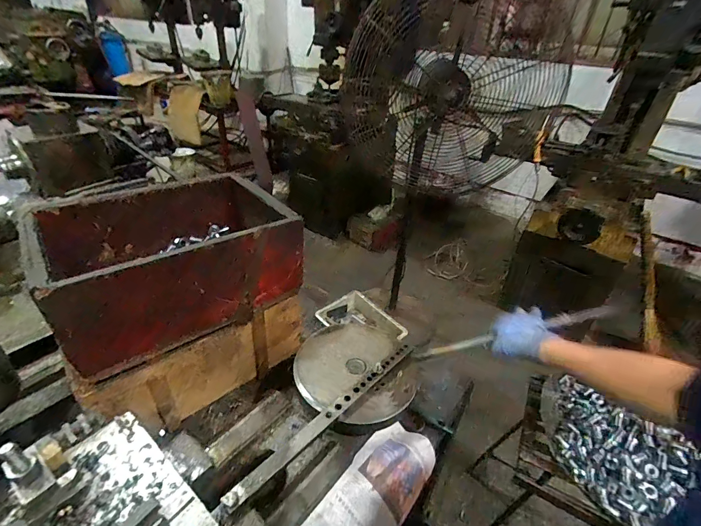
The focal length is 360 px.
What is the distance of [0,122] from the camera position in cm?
206.3

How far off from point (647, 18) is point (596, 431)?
6.443ft

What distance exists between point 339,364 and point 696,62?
1.903 metres

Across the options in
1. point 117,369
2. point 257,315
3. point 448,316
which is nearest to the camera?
point 117,369

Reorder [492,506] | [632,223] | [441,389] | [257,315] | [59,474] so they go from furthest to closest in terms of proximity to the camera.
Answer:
[632,223], [492,506], [441,389], [257,315], [59,474]

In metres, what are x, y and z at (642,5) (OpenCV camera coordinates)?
(1.278, -1.125, 1.576)

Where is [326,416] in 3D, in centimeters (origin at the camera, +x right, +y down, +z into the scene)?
(-3.2, 20.4, 48.0)

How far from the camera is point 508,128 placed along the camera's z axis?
1626 mm

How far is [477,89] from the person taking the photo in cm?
111.4

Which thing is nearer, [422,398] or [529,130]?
[422,398]

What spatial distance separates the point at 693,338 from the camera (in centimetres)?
210.8

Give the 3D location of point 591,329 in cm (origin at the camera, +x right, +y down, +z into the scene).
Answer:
(141.5, 38.9, 211.3)

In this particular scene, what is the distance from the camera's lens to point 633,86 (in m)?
1.462

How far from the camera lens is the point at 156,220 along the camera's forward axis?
658 mm

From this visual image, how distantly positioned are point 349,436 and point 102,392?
0.341m

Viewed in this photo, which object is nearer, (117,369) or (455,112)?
(117,369)

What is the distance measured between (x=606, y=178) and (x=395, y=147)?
127.9cm

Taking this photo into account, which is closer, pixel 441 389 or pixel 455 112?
pixel 441 389

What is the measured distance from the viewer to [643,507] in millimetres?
571

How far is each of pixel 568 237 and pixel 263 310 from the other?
1.501m

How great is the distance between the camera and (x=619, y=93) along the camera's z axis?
147.5 cm

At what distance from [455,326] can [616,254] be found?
837mm

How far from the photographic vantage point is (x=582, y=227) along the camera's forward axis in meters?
1.553
